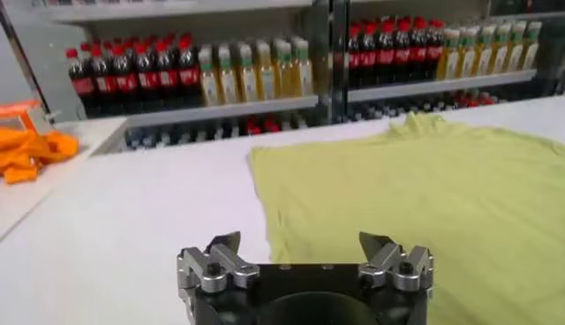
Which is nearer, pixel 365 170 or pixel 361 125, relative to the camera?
pixel 365 170

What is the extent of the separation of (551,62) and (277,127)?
1170 mm

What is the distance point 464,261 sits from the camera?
296 millimetres

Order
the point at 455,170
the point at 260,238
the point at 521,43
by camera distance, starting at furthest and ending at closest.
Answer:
the point at 521,43, the point at 455,170, the point at 260,238

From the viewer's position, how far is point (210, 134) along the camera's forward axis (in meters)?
1.247

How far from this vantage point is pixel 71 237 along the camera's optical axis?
37.3cm

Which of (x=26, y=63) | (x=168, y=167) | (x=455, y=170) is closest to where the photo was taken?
(x=455, y=170)

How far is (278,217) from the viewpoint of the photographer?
38.2 cm

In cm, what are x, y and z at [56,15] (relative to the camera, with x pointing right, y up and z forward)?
(-69.5, 46.4, 88.6)

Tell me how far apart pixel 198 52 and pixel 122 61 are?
0.252 metres

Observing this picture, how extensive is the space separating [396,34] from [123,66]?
100.2cm

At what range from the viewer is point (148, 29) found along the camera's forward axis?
1210 mm

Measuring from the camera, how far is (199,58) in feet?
3.332

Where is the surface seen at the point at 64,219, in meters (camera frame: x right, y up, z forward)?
(-0.307, -0.074, 0.406)

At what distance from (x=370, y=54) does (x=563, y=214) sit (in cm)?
89.8

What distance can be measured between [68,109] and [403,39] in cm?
126.4

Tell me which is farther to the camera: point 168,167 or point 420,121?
point 420,121

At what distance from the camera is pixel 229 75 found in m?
1.048

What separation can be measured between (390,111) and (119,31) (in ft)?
3.943

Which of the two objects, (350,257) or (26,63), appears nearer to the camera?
(350,257)

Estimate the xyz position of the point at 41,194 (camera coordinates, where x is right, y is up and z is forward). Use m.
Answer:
(-0.396, -0.046, 0.472)

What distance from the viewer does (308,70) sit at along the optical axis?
1.091 m

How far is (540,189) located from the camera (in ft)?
1.318
